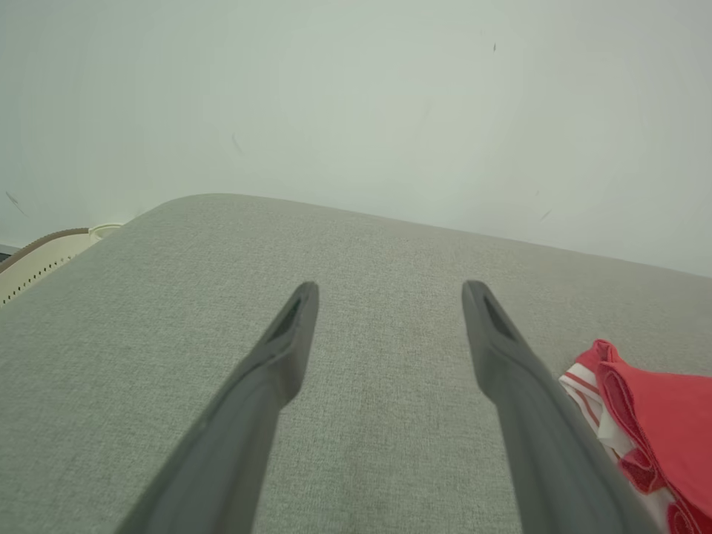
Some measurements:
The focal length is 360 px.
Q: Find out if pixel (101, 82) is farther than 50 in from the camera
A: No
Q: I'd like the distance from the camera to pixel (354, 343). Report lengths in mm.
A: It's about 260 mm away.
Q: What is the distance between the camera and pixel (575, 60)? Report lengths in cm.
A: Estimated at 54.3 cm.
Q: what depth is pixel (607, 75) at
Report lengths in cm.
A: It's about 54.6 cm away.
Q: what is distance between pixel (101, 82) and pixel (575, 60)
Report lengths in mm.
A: My estimate is 758 mm.
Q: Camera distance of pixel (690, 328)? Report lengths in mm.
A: Estimated at 335 mm.
